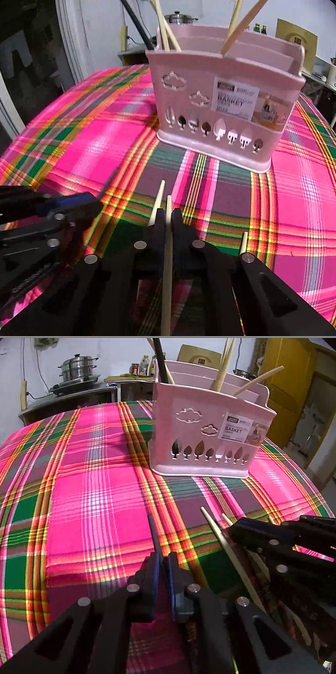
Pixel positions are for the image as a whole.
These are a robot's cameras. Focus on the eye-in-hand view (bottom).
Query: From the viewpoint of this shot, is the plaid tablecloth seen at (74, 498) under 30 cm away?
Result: Yes
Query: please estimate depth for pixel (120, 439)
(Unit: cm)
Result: The depth is 24.1 cm.
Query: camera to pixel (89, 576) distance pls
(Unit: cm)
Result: Looks like 10.7 cm.
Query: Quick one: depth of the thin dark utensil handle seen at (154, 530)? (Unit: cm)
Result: 14.3 cm, roughly.
